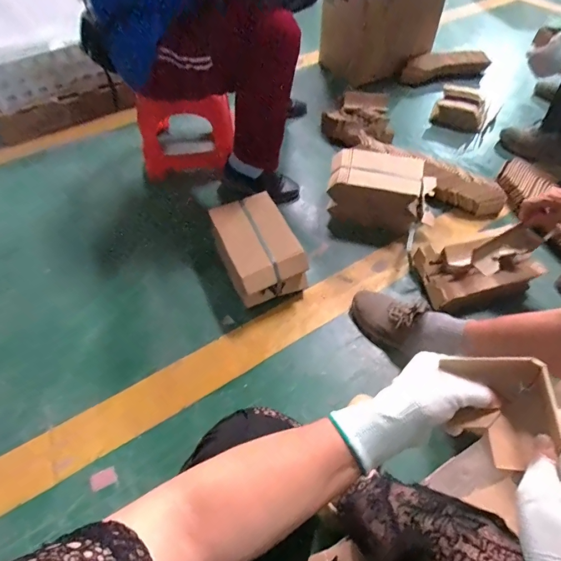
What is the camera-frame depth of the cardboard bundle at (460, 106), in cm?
136.5
